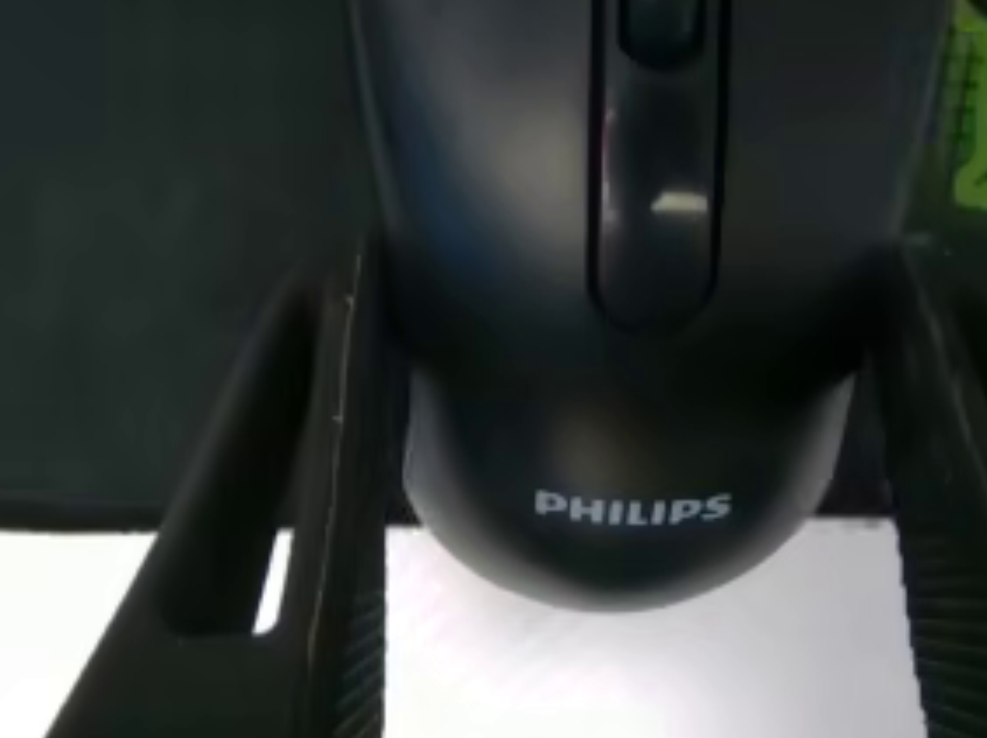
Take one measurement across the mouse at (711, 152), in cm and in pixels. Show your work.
True size ~ 5.3 cm
Edge pixels: (369, 152), (922, 152)
Size in the image = 922 - 369 = 553 px
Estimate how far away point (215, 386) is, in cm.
16.4
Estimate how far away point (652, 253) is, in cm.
10.3
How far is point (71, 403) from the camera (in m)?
0.162
